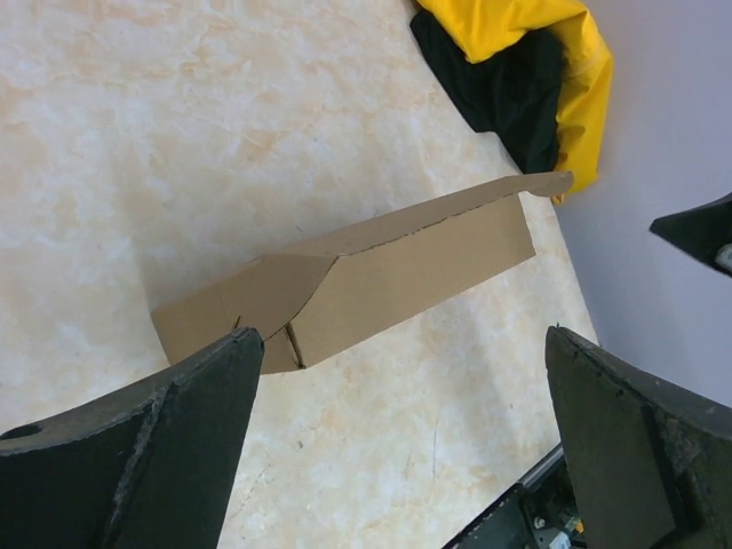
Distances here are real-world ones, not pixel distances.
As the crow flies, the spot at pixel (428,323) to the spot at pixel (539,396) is 0.229 m.
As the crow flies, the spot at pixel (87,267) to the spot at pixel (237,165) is 0.163 m.
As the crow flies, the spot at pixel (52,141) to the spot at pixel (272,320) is 0.271 m.
